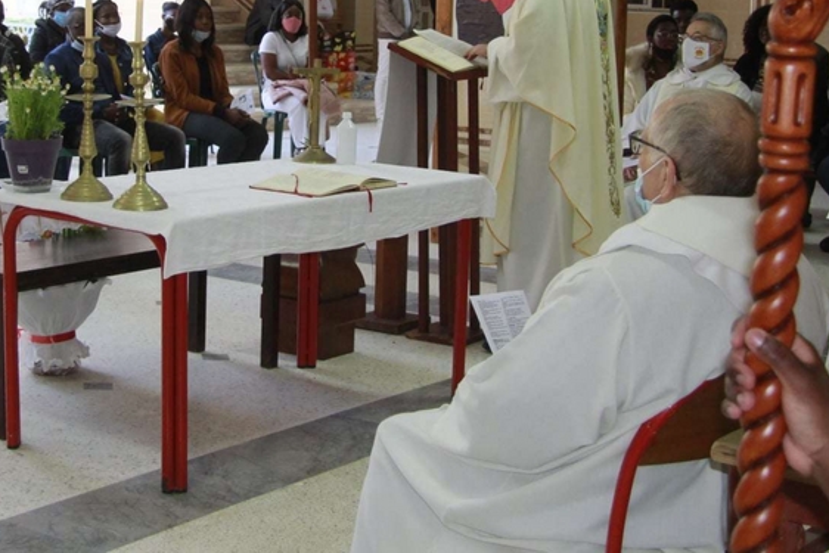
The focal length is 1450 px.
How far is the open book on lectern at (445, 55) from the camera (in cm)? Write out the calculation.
Edges: (416, 33), (484, 67)
Actual span: about 29.9 cm
Span in pixels = sqrt((484 - 416)^2 + (67 - 33)^2) = 76 px
Distance = focal length * actual span / span in pixels = 1450 * 29.9 / 76 = 570.5 cm
